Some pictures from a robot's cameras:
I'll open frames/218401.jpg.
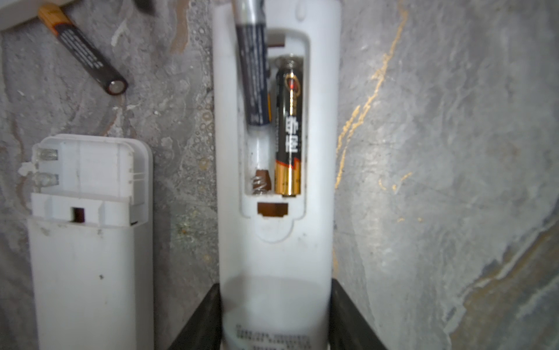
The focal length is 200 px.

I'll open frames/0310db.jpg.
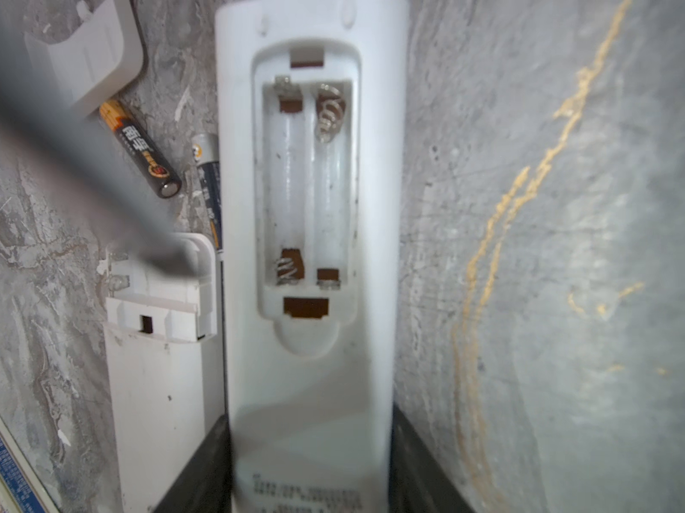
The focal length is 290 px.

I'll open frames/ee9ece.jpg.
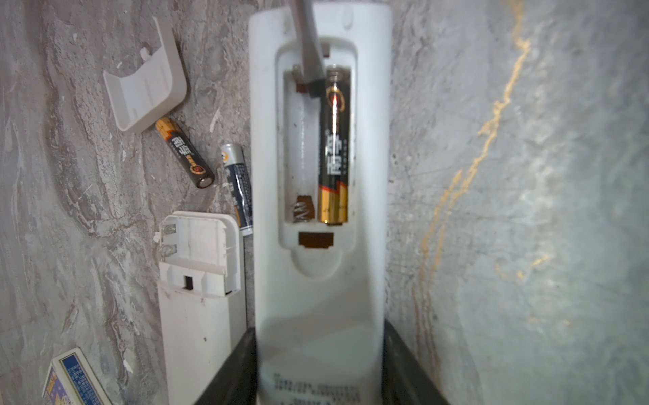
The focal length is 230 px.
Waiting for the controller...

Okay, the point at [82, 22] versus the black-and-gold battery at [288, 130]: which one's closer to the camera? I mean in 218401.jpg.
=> the black-and-gold battery at [288, 130]
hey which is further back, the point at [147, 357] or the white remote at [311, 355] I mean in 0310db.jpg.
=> the point at [147, 357]
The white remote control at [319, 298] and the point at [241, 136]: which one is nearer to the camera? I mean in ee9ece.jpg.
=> the white remote control at [319, 298]
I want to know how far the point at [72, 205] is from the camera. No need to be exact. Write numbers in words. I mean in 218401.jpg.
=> eighty-eight millimetres
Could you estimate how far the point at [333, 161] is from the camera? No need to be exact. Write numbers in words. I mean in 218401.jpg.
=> seventy-four millimetres
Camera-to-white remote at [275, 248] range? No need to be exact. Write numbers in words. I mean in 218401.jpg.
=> seventy-six millimetres
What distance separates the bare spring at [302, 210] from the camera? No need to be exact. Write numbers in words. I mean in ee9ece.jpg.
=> eighty-one millimetres
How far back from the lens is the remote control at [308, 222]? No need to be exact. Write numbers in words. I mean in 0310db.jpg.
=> seventy-eight millimetres
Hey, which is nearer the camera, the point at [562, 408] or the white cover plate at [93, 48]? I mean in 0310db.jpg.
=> the point at [562, 408]
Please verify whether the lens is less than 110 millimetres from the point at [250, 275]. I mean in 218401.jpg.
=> yes
